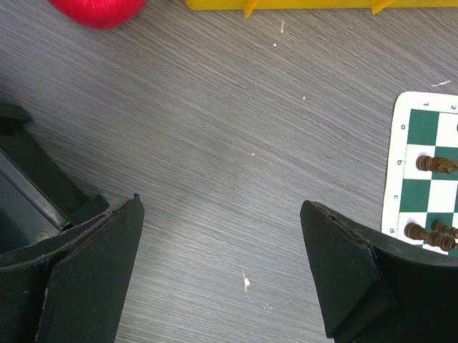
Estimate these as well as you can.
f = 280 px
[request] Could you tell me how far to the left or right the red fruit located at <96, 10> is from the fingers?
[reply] Left: 0.081 m
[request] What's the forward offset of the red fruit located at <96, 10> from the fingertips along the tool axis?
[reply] 0.114 m
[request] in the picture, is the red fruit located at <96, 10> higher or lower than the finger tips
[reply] Higher
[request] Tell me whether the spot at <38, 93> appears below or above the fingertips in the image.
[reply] Above
